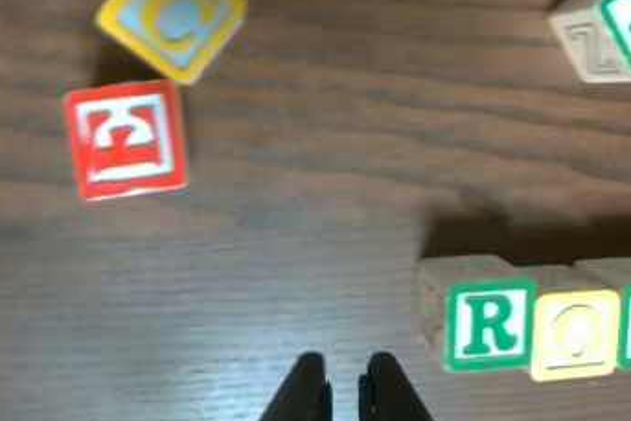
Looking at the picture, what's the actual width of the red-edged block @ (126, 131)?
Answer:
Approx. 3.0 cm.
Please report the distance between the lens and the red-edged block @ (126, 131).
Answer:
Approx. 16.3 cm.
